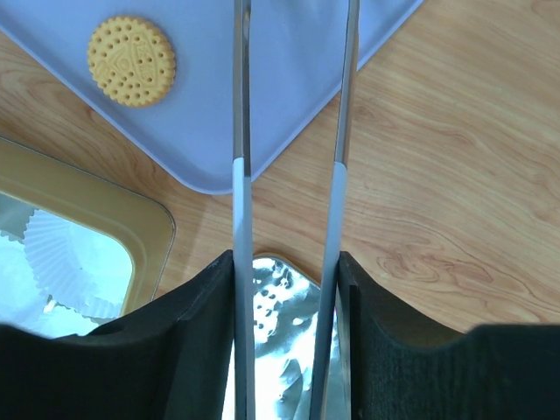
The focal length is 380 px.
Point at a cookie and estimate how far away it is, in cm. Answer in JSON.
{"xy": [129, 50], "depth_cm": 20.7}
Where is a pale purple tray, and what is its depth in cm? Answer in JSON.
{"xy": [178, 129], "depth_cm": 23.0}
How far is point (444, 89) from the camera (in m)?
0.222
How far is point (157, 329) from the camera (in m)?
0.070
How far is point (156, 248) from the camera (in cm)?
22.7
